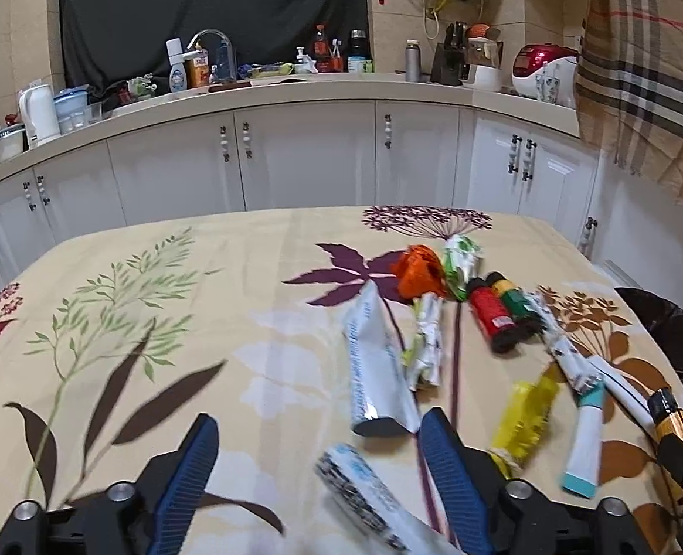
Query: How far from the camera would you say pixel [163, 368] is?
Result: roughly 0.223 metres
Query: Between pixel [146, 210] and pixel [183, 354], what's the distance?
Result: roughly 1.054 metres
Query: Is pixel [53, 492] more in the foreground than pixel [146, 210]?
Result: yes
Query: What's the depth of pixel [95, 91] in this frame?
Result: roughly 1.245 metres
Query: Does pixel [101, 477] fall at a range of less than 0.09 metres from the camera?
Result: no
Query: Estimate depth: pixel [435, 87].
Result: roughly 1.025 metres
